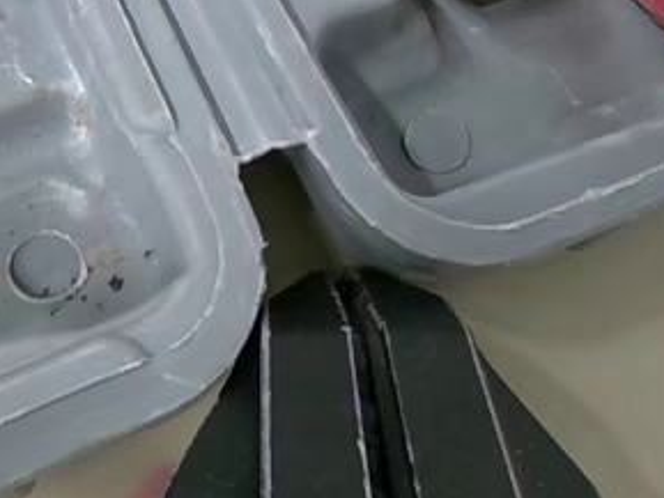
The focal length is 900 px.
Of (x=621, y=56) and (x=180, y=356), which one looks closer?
(x=180, y=356)

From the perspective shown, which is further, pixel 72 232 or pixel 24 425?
pixel 72 232

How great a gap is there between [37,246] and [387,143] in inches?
1.56

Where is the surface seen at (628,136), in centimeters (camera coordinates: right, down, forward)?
(2.9, -1.1, 9.1)

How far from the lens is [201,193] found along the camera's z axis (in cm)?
8.2

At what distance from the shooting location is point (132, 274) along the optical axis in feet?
0.302

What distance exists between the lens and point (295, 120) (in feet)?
0.283

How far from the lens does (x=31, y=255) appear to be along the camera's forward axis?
93 mm

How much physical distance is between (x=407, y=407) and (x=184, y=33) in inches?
1.73

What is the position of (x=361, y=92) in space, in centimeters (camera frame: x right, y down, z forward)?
(0.3, -1.7, 10.0)

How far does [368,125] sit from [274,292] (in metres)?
0.021

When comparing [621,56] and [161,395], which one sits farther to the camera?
[621,56]

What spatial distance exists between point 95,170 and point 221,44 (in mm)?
19

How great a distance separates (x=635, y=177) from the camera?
89mm

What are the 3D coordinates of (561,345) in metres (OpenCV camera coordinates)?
(0.026, 0.011, 0.107)

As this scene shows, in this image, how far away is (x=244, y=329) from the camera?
0.252ft

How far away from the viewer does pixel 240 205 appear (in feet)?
0.268

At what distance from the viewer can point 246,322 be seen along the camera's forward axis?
7.7cm

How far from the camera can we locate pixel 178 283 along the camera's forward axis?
78mm

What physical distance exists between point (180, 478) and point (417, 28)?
6.0cm

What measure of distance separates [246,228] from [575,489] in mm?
35
